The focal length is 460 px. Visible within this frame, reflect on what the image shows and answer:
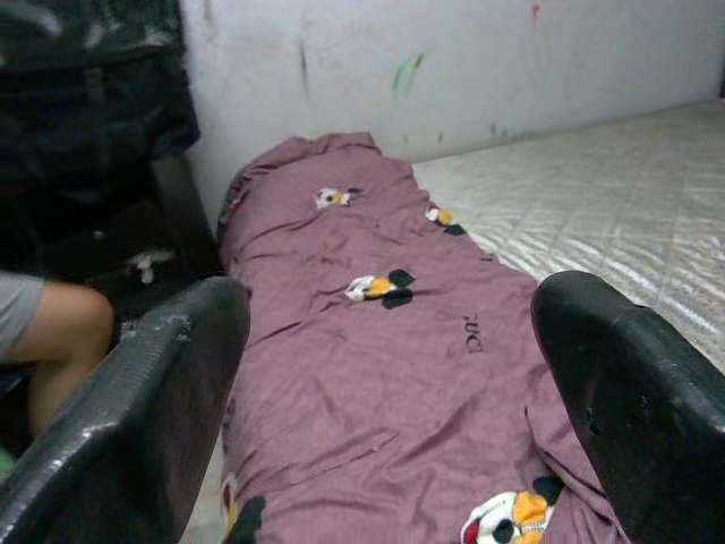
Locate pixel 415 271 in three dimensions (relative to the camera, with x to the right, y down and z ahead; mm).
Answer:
(85, 1, 811)

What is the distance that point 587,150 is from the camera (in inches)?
45.59

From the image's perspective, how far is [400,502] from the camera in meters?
0.45

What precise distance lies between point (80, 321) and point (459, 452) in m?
0.72

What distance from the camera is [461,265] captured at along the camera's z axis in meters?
0.79

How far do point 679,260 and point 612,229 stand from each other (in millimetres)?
131

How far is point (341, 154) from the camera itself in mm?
1275

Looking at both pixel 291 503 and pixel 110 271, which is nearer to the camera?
pixel 291 503

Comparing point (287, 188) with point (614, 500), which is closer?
point (614, 500)

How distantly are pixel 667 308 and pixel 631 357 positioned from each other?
0.67 m

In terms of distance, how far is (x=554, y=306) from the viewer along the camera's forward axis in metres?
0.09

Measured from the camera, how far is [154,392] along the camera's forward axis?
0.06 meters

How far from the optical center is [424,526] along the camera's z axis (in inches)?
16.76

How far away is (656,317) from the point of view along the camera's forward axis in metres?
0.07

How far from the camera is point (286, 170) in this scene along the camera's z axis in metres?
1.25

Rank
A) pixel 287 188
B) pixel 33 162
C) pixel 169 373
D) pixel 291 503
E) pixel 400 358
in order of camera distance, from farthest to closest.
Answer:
pixel 287 188, pixel 33 162, pixel 400 358, pixel 291 503, pixel 169 373

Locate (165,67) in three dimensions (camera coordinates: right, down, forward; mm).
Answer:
(-433, -440, 993)

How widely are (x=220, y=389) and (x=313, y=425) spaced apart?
514mm

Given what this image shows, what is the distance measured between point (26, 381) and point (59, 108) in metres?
0.51

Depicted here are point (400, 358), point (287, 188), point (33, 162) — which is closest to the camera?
point (400, 358)

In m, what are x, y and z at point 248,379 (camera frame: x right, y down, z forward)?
(-0.174, 0.160, 0.683)

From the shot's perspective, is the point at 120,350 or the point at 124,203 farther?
the point at 124,203

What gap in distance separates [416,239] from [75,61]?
731 millimetres
